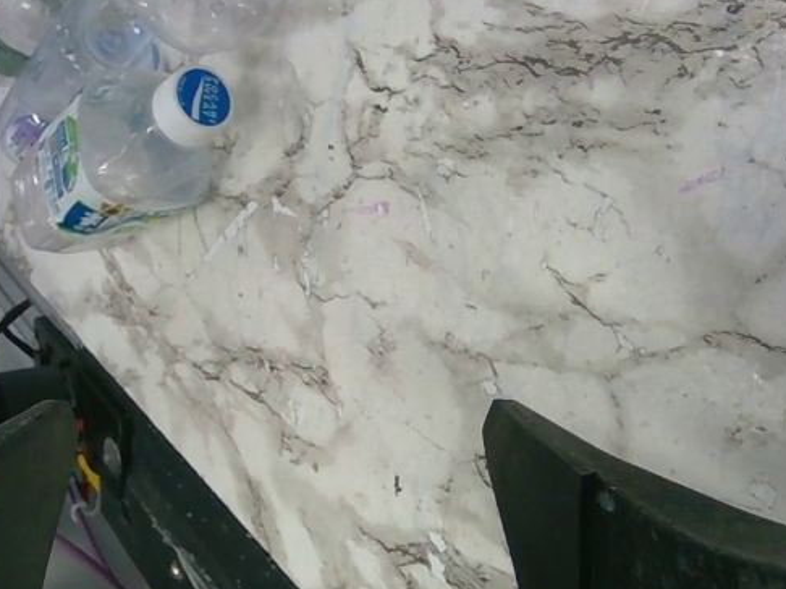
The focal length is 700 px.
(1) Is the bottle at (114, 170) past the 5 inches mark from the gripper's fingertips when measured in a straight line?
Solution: yep
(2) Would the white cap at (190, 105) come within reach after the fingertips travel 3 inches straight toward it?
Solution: nope
